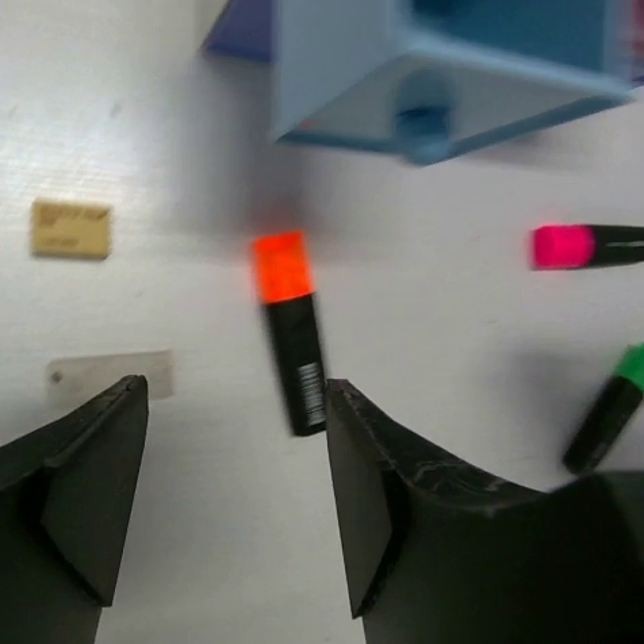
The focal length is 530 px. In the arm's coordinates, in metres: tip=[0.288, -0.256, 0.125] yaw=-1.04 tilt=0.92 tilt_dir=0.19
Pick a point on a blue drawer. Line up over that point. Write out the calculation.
Blue drawer: pixel (441, 68)
Where the gripper would land: (148, 357)
Gap right in the image ≈ 0.036 m
Gap up in the image ≈ 0.080 m
Image right, in the arm's axes = (cos(yaw), sin(yaw)) = (cos(-1.04), sin(-1.04)) = (0.506, -0.862)
Image up, in the arm's axes = (-sin(yaw), cos(yaw)) = (0.862, 0.506)
Move = gap right × image right + gap up × image up = 0.036 × (0.506, -0.862) + 0.080 × (0.862, 0.506) = (0.087, 0.009) m
Goal = tip + move = (0.288, -0.256) + (0.087, 0.009) = (0.375, -0.247) m
Distance to move = √(0.087² + 0.009²) = 0.087 m
Lined up before moving (within 0.02 m)? 0.087 ≥ 0.02, so no
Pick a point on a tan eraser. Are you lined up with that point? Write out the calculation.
Tan eraser: pixel (72, 230)
Where the gripper would land: (148, 357)
Gap right in the image ≈ -0.035 m
Gap up in the image ≈ 0.057 m
Image right, in the arm's axes = (cos(yaw), sin(yaw)) = (cos(-1.04), sin(-1.04)) = (0.506, -0.862)
Image up, in the arm's axes = (-sin(yaw), cos(yaw)) = (0.862, 0.506)
Move = gap right × image right + gap up × image up = -0.035 × (0.506, -0.862) + 0.057 × (0.862, 0.506) = (0.031, 0.059) m
Goal = tip + move = (0.288, -0.256) + (0.031, 0.059) = (0.319, -0.197) m
Distance to move = √(0.031² + 0.059²) = 0.067 m
Lined up (within 0.02 m)? 0.067 ≥ 0.02, so no
